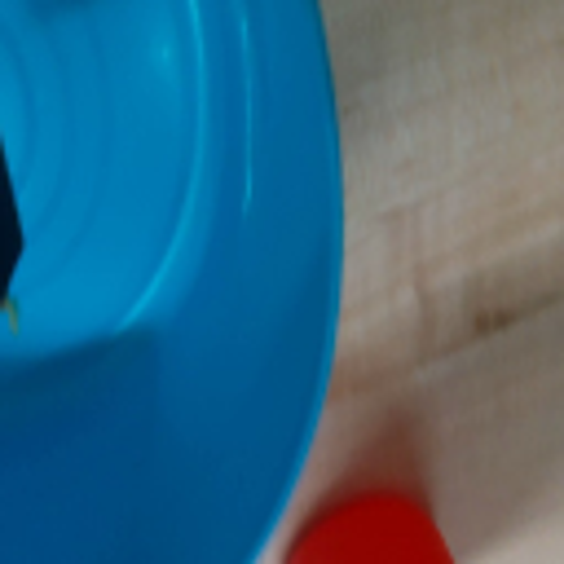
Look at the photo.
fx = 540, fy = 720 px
I want the one farther from the camera, point column 372, row 125 or the spot at column 363, row 530. spot at column 363, row 530
does point column 482, row 112 sit closer to the lens than point column 464, row 442 does Yes.
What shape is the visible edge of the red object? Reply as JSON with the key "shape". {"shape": "rounded"}
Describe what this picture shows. A large blue dish, with part of a dark object inside it, sits on a light wood-grain surface, and a rounded red object is at the bottom of the view.
hey which is further back, point column 191, row 209 or point column 478, row 297 point column 478, row 297
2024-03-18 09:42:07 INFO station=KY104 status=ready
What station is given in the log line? The station is KY104.
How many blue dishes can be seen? There is one blue dish.
Checking: how far is the bowl at column 156, row 266 from my camera right now, in metres? No need to be exact. Just the number. 0.12
